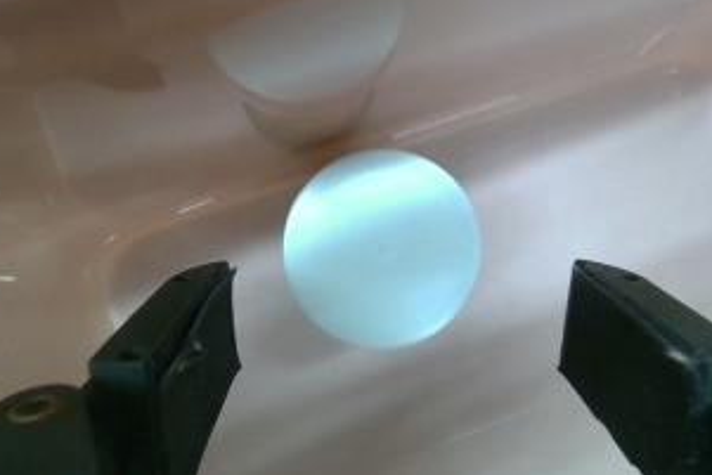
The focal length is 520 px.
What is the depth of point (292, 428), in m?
0.161
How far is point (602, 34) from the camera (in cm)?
15.6
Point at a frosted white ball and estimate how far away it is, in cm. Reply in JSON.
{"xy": [382, 249], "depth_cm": 10.3}
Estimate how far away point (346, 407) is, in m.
0.161
